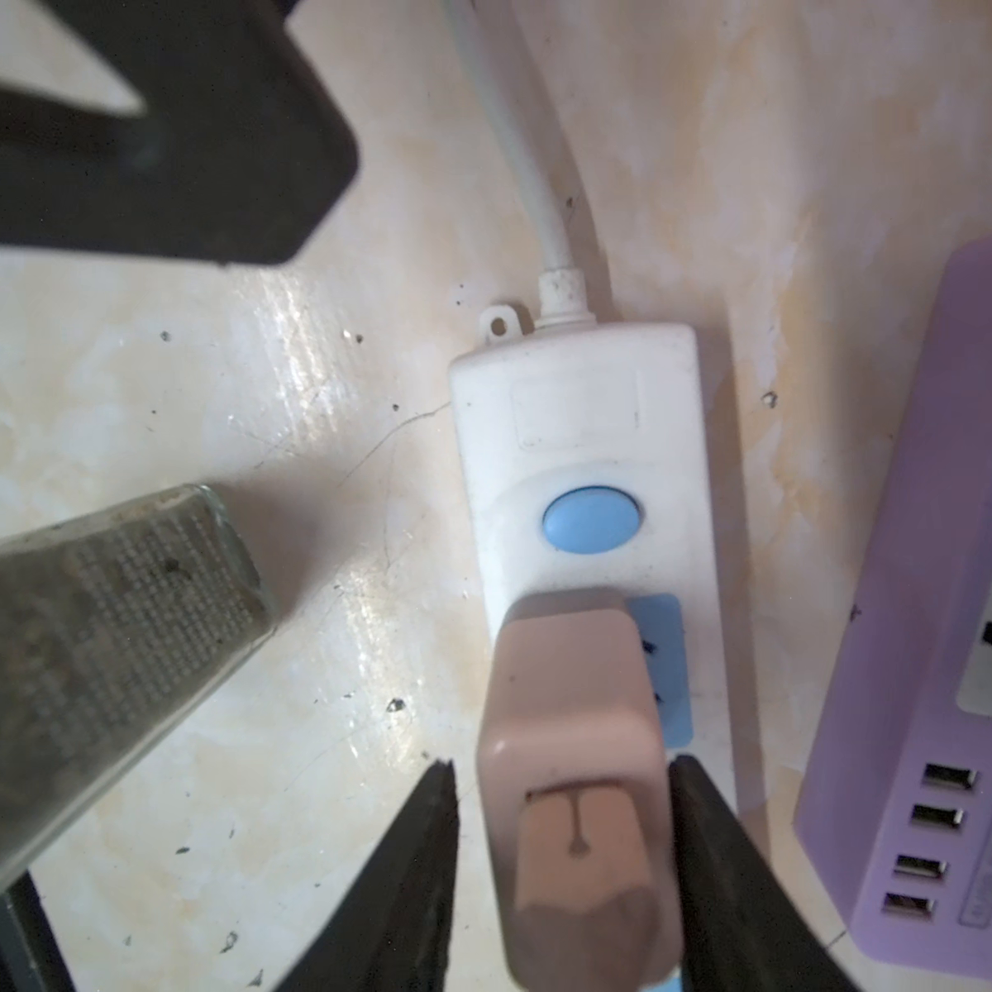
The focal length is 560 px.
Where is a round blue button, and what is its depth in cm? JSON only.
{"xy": [594, 518], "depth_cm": 11.1}
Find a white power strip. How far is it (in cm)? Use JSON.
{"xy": [578, 407], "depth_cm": 11.0}
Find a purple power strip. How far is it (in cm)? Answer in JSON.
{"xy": [970, 507], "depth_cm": 11.5}
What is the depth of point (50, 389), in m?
0.140
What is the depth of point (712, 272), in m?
0.134
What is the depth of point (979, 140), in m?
0.129
